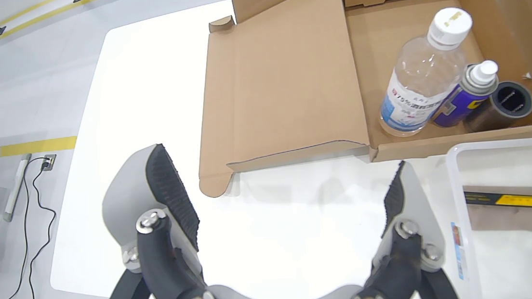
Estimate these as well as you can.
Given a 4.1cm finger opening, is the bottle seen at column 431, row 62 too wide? Yes
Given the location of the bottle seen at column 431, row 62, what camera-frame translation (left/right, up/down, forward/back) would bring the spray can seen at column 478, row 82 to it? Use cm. 7.5 left; 0.7 up; 3.3 back
